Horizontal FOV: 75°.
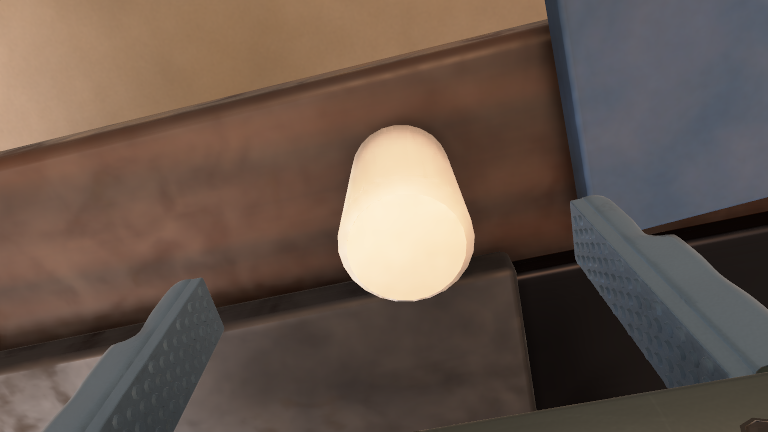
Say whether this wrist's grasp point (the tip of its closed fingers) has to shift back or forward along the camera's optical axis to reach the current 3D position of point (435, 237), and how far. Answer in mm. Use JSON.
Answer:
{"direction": "forward", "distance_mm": 46}

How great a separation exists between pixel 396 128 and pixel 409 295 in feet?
0.329

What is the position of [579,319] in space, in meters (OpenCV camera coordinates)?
(0.118, 0.062, 0.303)

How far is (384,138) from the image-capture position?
0.256m

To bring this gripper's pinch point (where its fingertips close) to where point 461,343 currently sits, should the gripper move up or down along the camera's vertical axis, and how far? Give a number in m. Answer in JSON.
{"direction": "down", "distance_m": 0.061}

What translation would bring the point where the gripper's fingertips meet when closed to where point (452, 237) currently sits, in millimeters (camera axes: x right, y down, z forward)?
(26, -7, 46)

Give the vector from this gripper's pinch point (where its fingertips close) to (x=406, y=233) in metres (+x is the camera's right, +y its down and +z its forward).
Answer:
(0.008, -0.009, 0.046)

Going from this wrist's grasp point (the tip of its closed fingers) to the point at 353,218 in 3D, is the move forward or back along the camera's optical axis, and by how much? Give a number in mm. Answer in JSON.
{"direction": "forward", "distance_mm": 44}

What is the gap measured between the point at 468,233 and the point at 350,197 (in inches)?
2.00

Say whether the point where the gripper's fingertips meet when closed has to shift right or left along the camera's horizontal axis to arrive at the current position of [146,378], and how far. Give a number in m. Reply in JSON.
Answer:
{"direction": "left", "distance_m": 0.056}

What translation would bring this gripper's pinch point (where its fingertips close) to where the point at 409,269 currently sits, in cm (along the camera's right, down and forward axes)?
(0.9, 0.6, 5.2)

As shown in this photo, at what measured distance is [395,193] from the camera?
191 mm

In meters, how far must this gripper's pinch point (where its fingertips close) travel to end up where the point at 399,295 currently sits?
0.060

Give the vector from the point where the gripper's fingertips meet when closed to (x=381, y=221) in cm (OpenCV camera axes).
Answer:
(-0.2, -1.4, 4.4)

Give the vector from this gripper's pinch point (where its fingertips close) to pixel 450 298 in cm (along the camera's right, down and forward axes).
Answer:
(3.7, 3.2, 13.6)

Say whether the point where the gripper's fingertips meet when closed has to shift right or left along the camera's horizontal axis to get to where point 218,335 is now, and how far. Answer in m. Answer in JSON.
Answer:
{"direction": "left", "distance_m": 0.052}

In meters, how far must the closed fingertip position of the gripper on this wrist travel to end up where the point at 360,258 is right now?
0.051

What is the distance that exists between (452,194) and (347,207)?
0.042 metres

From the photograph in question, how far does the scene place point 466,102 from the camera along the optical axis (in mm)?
271

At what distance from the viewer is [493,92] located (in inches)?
10.58
